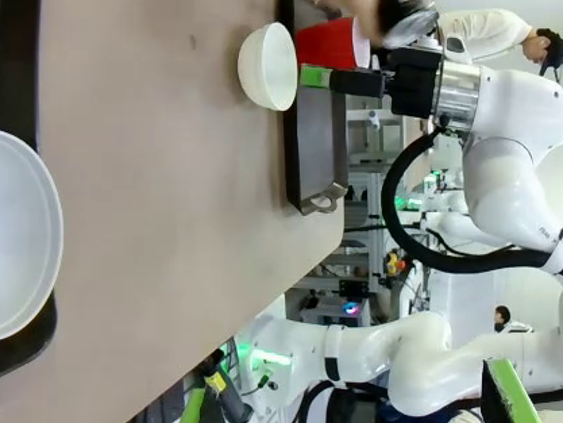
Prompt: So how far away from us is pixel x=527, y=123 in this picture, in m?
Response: Around 0.533 metres.

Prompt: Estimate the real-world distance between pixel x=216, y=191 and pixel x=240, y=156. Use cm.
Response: Around 7.9 centimetres.

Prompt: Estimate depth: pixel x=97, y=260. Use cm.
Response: Around 39.2 centimetres.

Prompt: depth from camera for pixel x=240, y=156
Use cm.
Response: Around 63.0 centimetres.

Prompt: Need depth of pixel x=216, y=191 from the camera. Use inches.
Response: Around 22.5 inches.

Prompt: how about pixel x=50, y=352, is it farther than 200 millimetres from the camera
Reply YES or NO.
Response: YES.

